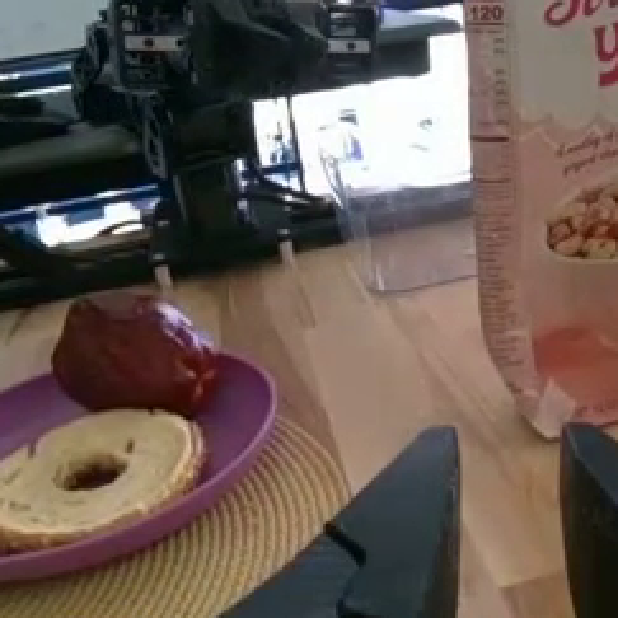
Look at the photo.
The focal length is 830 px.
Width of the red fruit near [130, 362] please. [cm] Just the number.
8.2
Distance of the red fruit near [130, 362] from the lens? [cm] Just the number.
43.8
